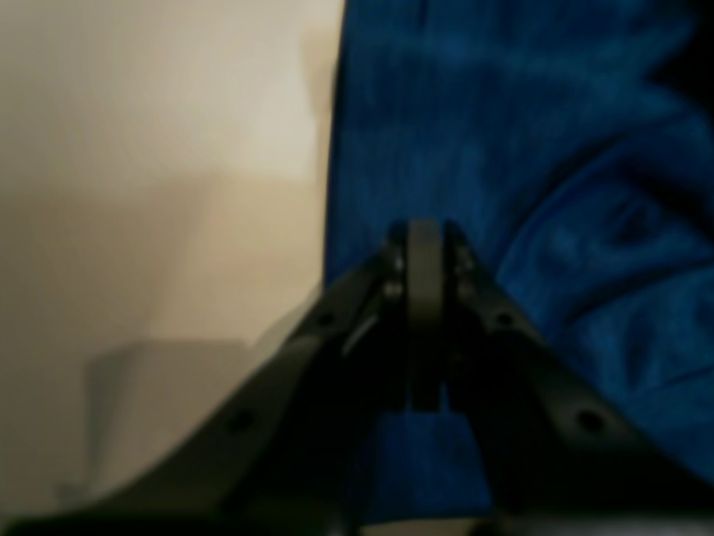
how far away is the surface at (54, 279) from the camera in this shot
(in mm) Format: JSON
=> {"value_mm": 129}
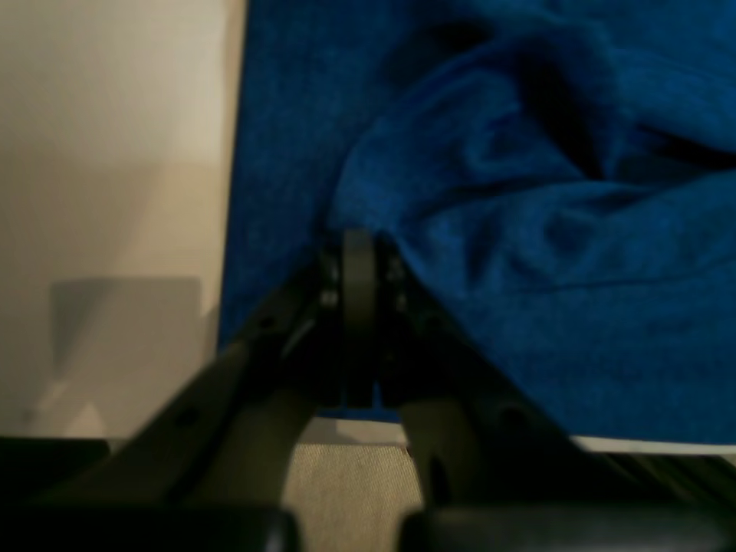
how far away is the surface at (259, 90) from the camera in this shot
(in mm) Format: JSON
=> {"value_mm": 121}
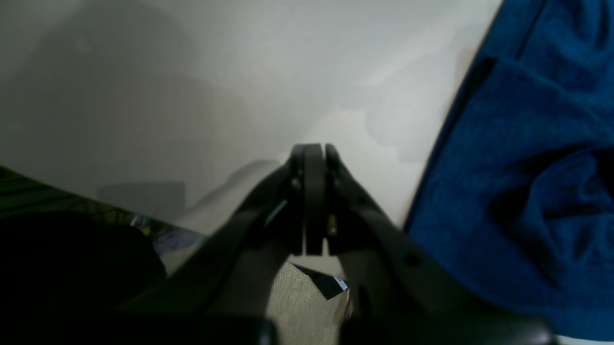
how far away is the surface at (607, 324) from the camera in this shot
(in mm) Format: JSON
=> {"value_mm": 150}
